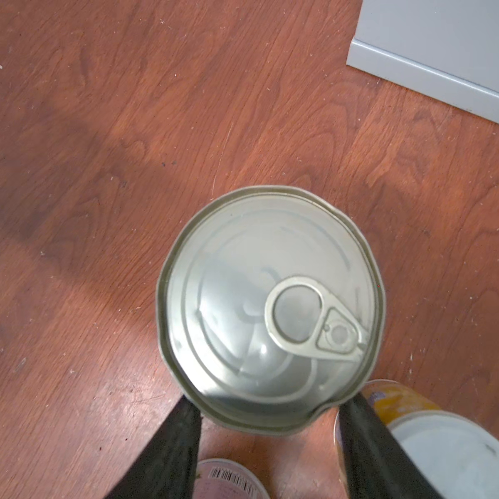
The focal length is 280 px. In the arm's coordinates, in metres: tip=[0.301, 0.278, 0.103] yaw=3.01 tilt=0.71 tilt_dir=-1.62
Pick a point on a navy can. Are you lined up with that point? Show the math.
Navy can: at (267, 298)
Spot straight below the gripper: (266, 403)
Offset right in the picture: about 0.001 m
Offset up in the picture: about 0.031 m
Picture right, in the arm's axes = (cos(yaw), sin(yaw)) = (cos(3.01), sin(3.01)) = (-0.991, 0.131)
Picture up, in the arm's axes = (-sin(yaw), cos(yaw)) = (-0.131, -0.991)
Move = offset right * picture right + offset up * picture up = 0.001 * (-0.991, 0.131) + 0.031 * (-0.131, -0.991) = (-0.005, -0.031) m
Goal = tip + move = (0.301, 0.278) + (-0.005, -0.031) = (0.296, 0.247) m
Length of the move = sqrt((-0.005)^2 + (-0.031)^2) = 0.031 m
Lined up (within 0.02 m)? 0.031 >= 0.02, so no
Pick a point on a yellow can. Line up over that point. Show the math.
Yellow can: at (401, 399)
Spot straight below the gripper: (266, 403)
Offset right in the picture: about 0.063 m
Offset up in the picture: about -0.011 m
Picture right, in the arm's axes = (cos(yaw), sin(yaw)) = (cos(3.01), sin(3.01)) = (-0.991, 0.131)
Picture up, in the arm's axes = (-sin(yaw), cos(yaw)) = (-0.131, -0.991)
Move = offset right * picture right + offset up * picture up = 0.063 * (-0.991, 0.131) + (-0.011) * (-0.131, -0.991) = (-0.061, 0.019) m
Goal = tip + move = (0.301, 0.278) + (-0.061, 0.019) = (0.240, 0.297) m
Length of the move = sqrt((-0.061)^2 + 0.019^2) = 0.064 m
Lined up before the move (within 0.02 m)? 0.064 >= 0.02, so no
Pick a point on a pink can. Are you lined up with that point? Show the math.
Pink can: at (228, 480)
Spot straight below the gripper: (266, 403)
Offset right in the picture: about -0.027 m
Offset up in the picture: about -0.056 m
Picture right, in the arm's axes = (cos(yaw), sin(yaw)) = (cos(3.01), sin(3.01)) = (-0.991, 0.131)
Picture up, in the arm's axes = (-sin(yaw), cos(yaw)) = (-0.131, -0.991)
Move = offset right * picture right + offset up * picture up = -0.027 * (-0.991, 0.131) + (-0.056) * (-0.131, -0.991) = (0.034, 0.052) m
Goal = tip + move = (0.301, 0.278) + (0.034, 0.052) = (0.335, 0.330) m
Length of the move = sqrt(0.034^2 + 0.052^2) = 0.062 m
Lined up (within 0.02 m)? 0.062 >= 0.02, so no
